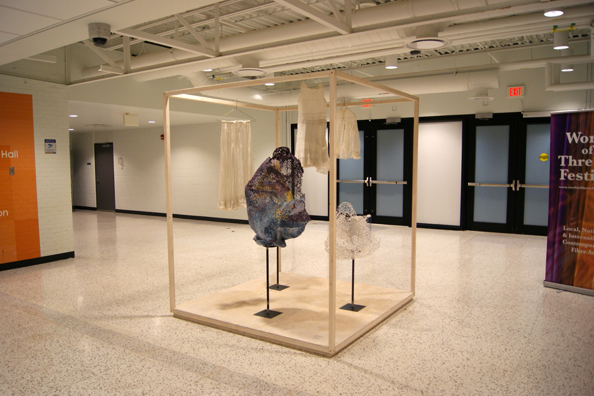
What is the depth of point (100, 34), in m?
3.228
